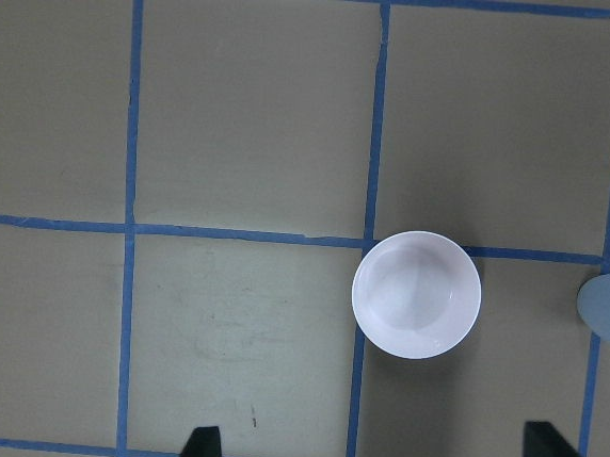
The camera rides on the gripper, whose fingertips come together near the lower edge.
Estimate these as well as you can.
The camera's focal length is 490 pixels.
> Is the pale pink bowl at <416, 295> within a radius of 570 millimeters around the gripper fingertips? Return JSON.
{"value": true}
